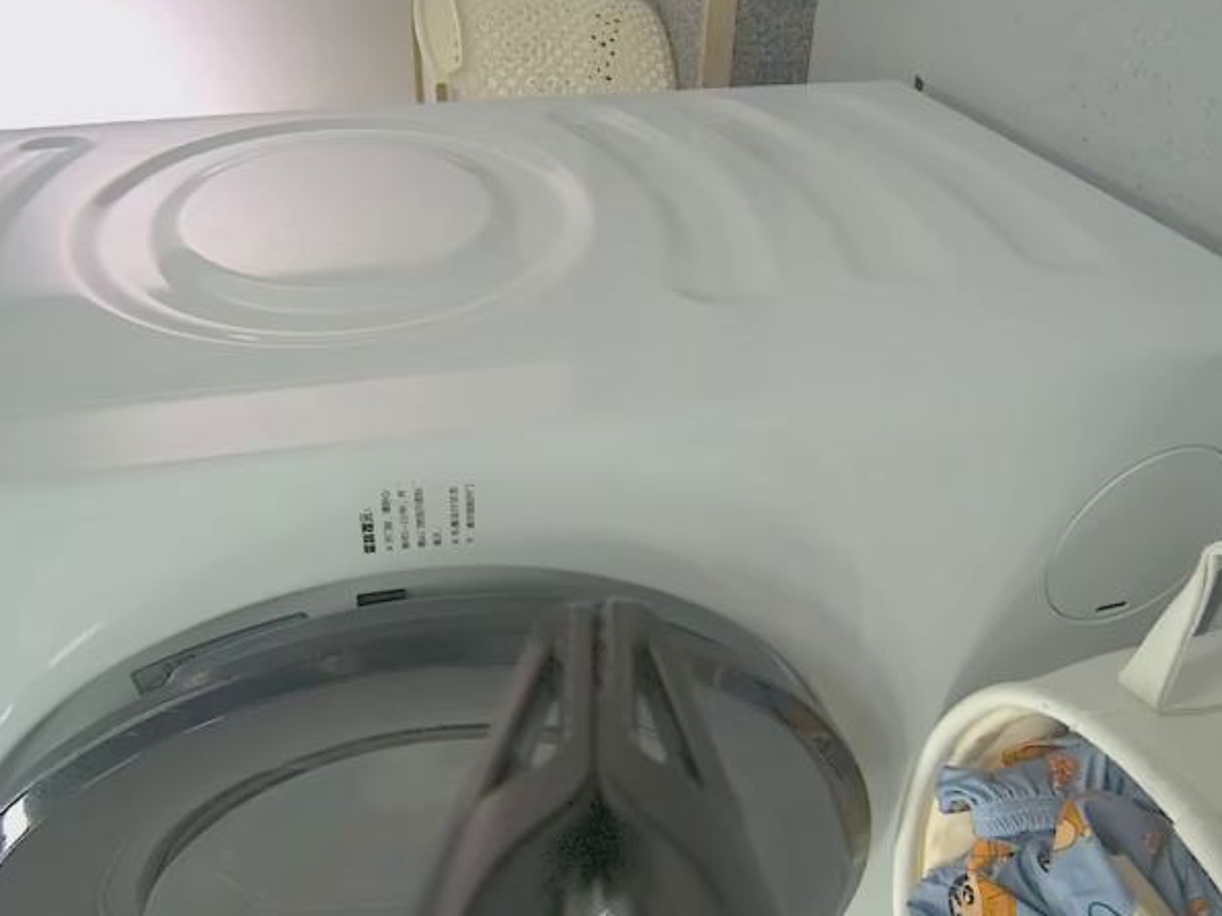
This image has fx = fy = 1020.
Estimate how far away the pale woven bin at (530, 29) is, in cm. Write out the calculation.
Actual size ≈ 24.7 cm
Edges: (414, 35), (660, 23)
Apparent size = √((660 - 414)² + (35 - 23)²) = 246 px
Depth = focal length · actual size / apparent size = 1020 · 24.7 / 246 = 102.4 cm
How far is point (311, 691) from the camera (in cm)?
38.5
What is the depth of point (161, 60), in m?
1.15
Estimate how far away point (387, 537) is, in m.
0.41
